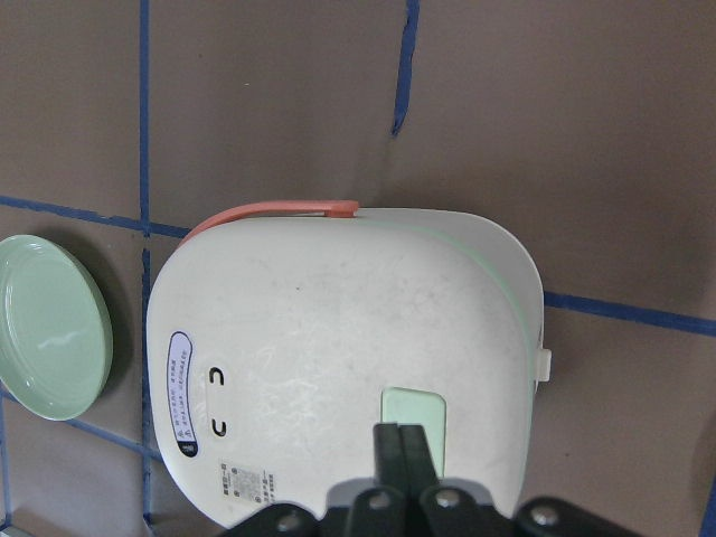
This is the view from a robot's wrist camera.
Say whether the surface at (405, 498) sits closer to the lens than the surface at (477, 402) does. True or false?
True

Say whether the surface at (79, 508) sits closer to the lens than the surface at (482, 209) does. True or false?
False

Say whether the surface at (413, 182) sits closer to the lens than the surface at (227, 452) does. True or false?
False

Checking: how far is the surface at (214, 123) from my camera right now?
17.2 inches

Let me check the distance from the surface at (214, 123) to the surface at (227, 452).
11.5 inches

